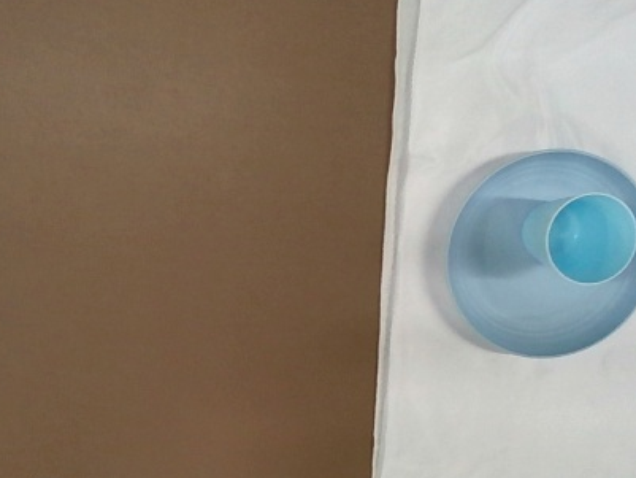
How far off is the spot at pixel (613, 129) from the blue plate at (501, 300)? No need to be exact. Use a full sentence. The distance separating the blue plate at (501, 300) and the spot at pixel (613, 129) is roughly 7 inches.
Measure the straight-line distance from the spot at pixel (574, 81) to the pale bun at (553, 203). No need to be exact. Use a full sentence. I can't see the pale bun here.
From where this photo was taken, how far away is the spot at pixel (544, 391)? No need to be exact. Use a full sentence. The spot at pixel (544, 391) is at a depth of 25 inches.
